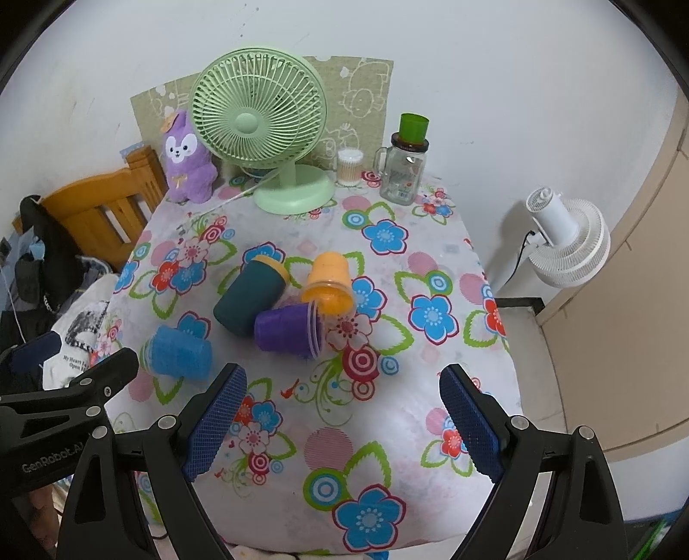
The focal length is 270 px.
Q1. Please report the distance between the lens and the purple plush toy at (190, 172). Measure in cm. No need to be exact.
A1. 46 cm

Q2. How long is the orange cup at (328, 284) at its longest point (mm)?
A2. 84 mm

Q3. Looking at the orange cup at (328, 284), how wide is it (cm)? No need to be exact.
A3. 6 cm

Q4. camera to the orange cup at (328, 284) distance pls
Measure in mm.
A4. 320 mm

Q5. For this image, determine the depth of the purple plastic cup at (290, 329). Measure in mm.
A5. 297 mm

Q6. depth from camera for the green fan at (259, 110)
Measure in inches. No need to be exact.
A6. 11 in

